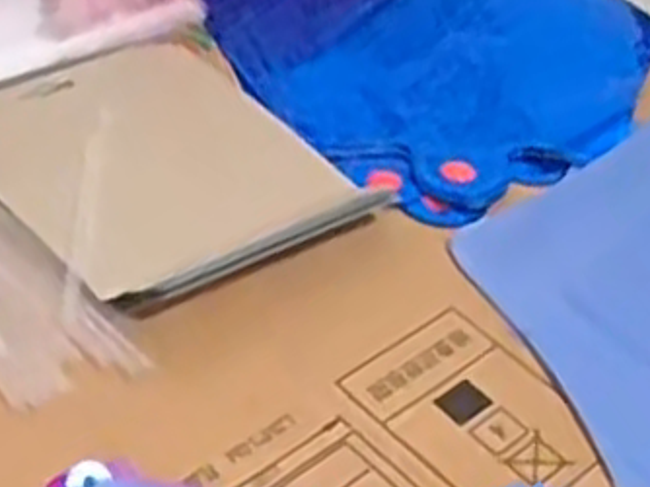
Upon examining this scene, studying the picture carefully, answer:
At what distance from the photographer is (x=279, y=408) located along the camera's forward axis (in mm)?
443

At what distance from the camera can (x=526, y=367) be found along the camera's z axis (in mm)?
462

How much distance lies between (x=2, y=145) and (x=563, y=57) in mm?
281

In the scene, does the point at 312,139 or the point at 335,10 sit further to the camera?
the point at 335,10

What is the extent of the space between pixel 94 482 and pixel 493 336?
0.535 ft

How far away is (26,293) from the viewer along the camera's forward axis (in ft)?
1.552

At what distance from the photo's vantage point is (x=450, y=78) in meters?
0.607

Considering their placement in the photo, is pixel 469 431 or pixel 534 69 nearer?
pixel 469 431

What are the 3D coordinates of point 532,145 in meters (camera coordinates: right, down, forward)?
(0.097, -0.046, 0.563)

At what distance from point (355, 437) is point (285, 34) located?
27.8 centimetres

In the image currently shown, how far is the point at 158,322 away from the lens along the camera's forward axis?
18.40 inches

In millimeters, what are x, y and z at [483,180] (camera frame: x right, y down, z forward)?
(71, -28, 542)

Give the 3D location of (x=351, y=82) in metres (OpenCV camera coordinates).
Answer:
(0.014, -0.079, 0.609)

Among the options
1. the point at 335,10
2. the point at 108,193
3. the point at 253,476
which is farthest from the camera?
the point at 335,10

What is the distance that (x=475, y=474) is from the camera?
42.6 cm

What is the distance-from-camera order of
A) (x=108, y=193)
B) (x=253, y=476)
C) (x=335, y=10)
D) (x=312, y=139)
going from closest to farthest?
(x=253, y=476)
(x=108, y=193)
(x=312, y=139)
(x=335, y=10)

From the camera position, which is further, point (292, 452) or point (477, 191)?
point (477, 191)

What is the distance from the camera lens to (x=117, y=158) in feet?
1.762

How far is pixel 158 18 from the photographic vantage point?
653 mm

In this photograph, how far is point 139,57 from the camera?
1.987 ft

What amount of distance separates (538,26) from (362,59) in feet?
0.329

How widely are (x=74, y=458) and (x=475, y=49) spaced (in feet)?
1.040

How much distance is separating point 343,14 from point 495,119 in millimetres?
126
